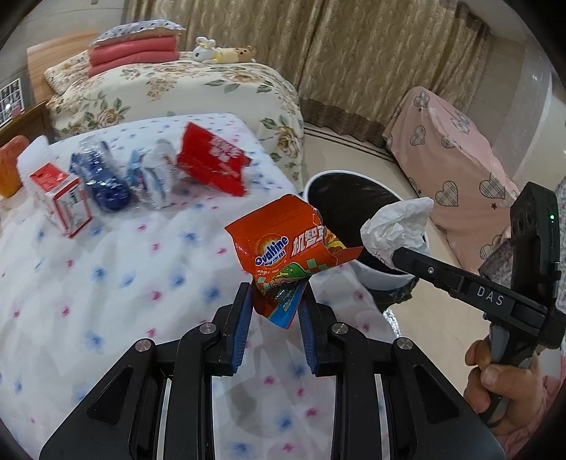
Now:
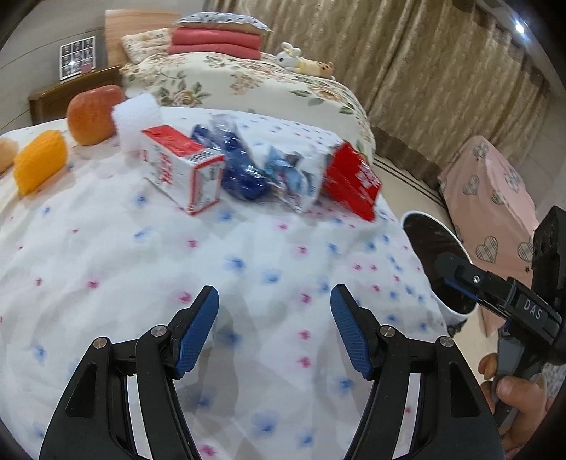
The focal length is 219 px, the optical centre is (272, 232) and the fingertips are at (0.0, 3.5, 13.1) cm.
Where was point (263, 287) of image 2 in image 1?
[119, 291]
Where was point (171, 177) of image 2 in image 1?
[51, 210]
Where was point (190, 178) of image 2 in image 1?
[55, 207]
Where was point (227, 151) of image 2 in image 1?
[91, 170]
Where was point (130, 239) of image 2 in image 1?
[32, 271]
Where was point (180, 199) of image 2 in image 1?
[61, 226]
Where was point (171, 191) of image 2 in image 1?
[56, 221]
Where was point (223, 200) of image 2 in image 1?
[95, 216]
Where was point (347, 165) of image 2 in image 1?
[195, 146]
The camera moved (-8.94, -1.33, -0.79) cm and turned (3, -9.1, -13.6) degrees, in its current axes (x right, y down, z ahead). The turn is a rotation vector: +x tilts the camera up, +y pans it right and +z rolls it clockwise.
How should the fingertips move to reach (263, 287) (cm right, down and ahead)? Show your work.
Match in image 1: (119, 291)
Lens distortion: too large to triangulate
Depth by eye ≈ 14.4 cm
Right of the camera = (x - centre x) * depth / focal length = (263 - 272) * 14.4 / 219 = -0.6 cm
Down from the camera = (y - centre y) * depth / focal length = (287 - 232) * 14.4 / 219 = 3.6 cm
From the fingertips = (right, down, depth) - fingertips = (-0.6, 3.6, 14.4) - (0.0, 3.5, 13.1) = (-0.6, 0.1, 1.3) cm
Between the fingers? maybe
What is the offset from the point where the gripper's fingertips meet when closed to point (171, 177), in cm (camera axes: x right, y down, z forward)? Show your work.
Match in image 1: (51, 210)
Lens distortion: too large to triangulate
Depth by eye ≈ 15.8 cm
Right of the camera ≈ -8.1 cm
Down from the camera ≈ -4.4 cm
From the fingertips = (right, down, depth) - fingertips = (-8.1, -4.4, 15.8) - (0.0, 3.5, 13.1) = (-8.1, -7.9, 2.7) cm
Between the fingers? no
